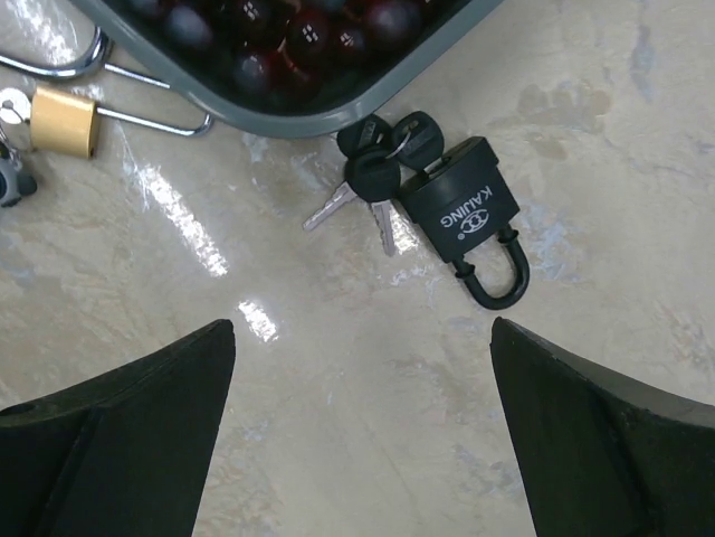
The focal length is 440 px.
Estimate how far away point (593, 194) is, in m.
0.273
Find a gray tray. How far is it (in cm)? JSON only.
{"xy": [351, 97], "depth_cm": 18.1}
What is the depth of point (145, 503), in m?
0.089
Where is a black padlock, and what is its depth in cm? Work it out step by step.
Pixel: (463, 204)
Endpoints: (440, 254), (516, 203)
Span in the image = √((516 − 440)² + (254 − 203)²) = 92 px
True span ≈ 5.1 cm
Distance = focal length × true span ÷ span in the image = 440 × 5.1 ÷ 92 = 24.4 cm
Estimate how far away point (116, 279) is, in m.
0.244
